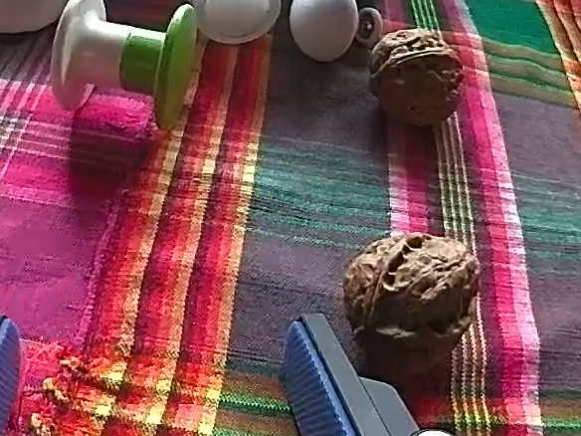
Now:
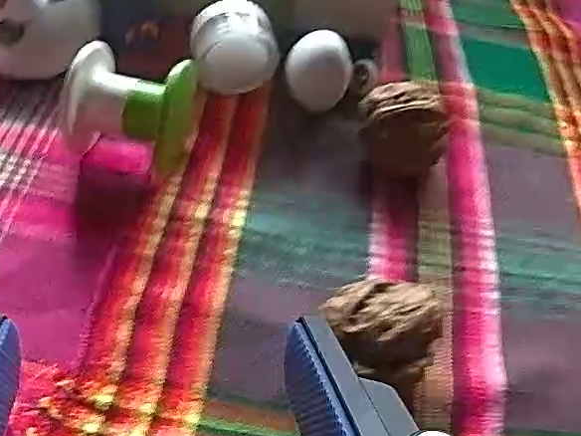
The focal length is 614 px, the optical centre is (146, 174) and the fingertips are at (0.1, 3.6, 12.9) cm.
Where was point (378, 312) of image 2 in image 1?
[417, 268]
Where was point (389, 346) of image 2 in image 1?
[429, 306]
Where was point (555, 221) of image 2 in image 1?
[572, 174]
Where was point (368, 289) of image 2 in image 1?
[401, 245]
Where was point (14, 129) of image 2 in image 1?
out of view
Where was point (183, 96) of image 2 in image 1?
[183, 49]
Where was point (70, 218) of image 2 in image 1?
[64, 178]
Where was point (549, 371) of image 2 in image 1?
[580, 329]
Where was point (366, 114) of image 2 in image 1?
[378, 62]
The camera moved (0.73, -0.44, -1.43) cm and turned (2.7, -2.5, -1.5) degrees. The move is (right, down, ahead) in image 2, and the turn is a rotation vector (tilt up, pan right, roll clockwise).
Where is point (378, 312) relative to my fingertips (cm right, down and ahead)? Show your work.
In image 1: (417, 268)
Lens distortion: large, but it mostly cancels out here
Corrected for the turn = (417, 268) rotated by (-2.7, 2.5, 1.5) degrees = (449, 308)
Parallax in x = 449 - 378 = 71 px
Pixels from centre = 449 - 146 = 303 px
Depth = (focal length * move right - pixels from centre * move ahead) / parallax = (614 * 0.73 - 303 * (-1.43)) / 71 = (448.22 - (-433.29)) / 71 = 881.51 / 71 = 12.4 cm
Right of the camera ≈ 5.0 cm
Down from the camera ≈ 3.0 cm
From the fingertips = (right, down, depth) - fingertips = (5.0, 3.0, 12.4) - (0.1, 3.6, 12.9) = (4.9, -0.6, -0.5) cm
Between the fingers? maybe
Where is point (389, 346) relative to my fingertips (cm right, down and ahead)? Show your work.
In image 1: (429, 306)
Lens distortion: large, but it mostly cancels out here
Corrected for the turn = (429, 306) rotated by (-2.7, 2.5, 1.5) degrees = (462, 348)
Parallax in x = 462 - 389 = 73 px
Pixels from centre = 462 - 146 = 316 px
Depth = (focal length * move right - pixels from centre * move ahead) / parallax = (614 * 0.73 - 316 * (-1.43)) / 73 = (448.22 - (-451.88)) / 73 = 900.1 / 73 = 12.3 cm
Right of the camera ≈ 5.3 cm
Down from the camera ≈ 3.8 cm
From the fingertips = (right, down, depth) - fingertips = (5.3, 3.8, 12.3) - (0.1, 3.6, 12.9) = (5.2, 0.2, -0.6) cm
Between the fingers? no
